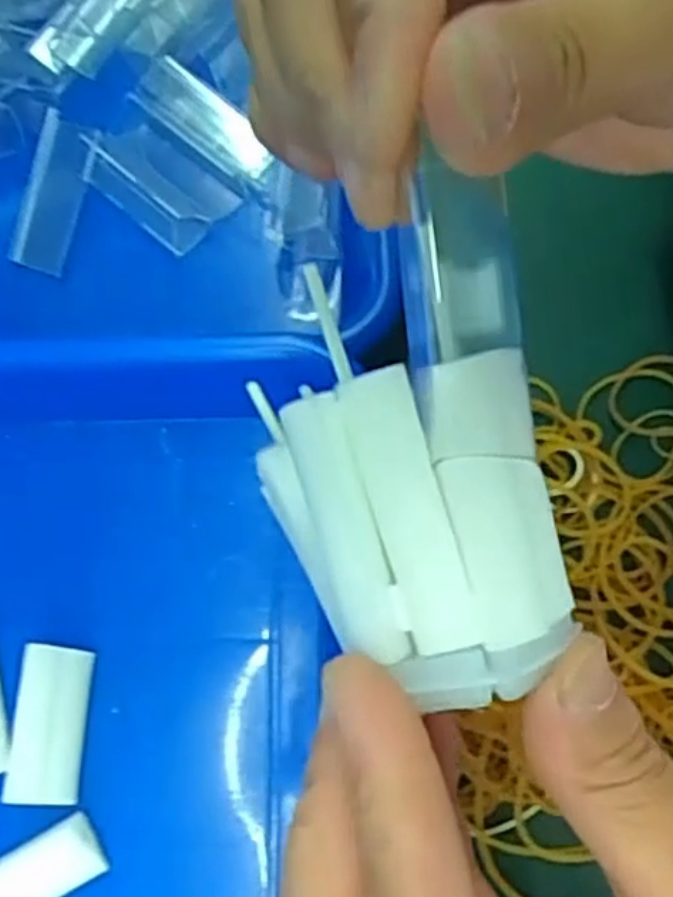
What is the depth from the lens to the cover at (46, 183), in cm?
32.8
